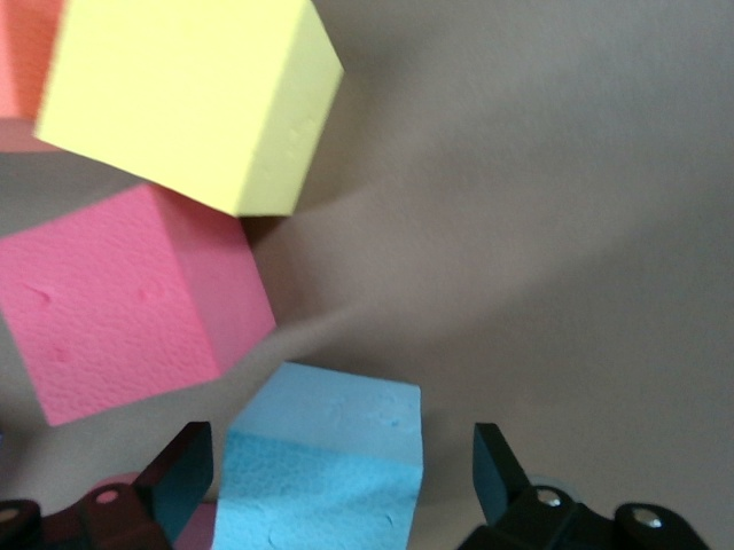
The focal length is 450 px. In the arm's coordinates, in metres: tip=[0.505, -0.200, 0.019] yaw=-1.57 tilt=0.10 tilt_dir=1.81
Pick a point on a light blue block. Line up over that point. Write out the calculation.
Light blue block: at (344, 417)
Spot straight below the gripper: (342, 447)
Gap right in the picture ≈ 0.003 m
Gap up in the picture ≈ 0.018 m
Picture right, in the arm's axes = (cos(yaw), sin(yaw)) = (cos(-1.57), sin(-1.57)) = (0.001, -1.000)
Picture up, in the arm's axes = (-sin(yaw), cos(yaw)) = (1.000, 0.001)
Move = gap right × picture right + gap up × picture up = 0.003 × (0.001, -1.000) + 0.018 × (1.000, 0.001) = (0.018, -0.003) m
Target = tip + move = (0.505, -0.200) + (0.018, -0.003) = (0.523, -0.203) m
Distance to move = √(0.018² + (-0.003)²) = 0.018 m
Lined up before the move (within 0.02 m)? 0.018 < 0.02, so yes
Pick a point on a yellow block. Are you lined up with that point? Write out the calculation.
Yellow block: at (185, 97)
Spot straight below the gripper: (342, 447)
Gap right in the picture ≈ -0.033 m
Gap up in the picture ≈ 0.115 m
Picture right, in the arm's axes = (cos(yaw), sin(yaw)) = (cos(-1.57), sin(-1.57)) = (0.001, -1.000)
Picture up, in the arm's axes = (-sin(yaw), cos(yaw)) = (1.000, 0.001)
Move = gap right × picture right + gap up × picture up = -0.033 × (0.001, -1.000) + 0.115 × (1.000, 0.001) = (0.115, 0.033) m
Target = tip + move = (0.505, -0.200) + (0.115, 0.033) = (0.620, -0.167) m
Distance to move = √(0.115² + 0.033²) = 0.120 m
Lined up (within 0.02 m)? 0.120 ≥ 0.02, so no
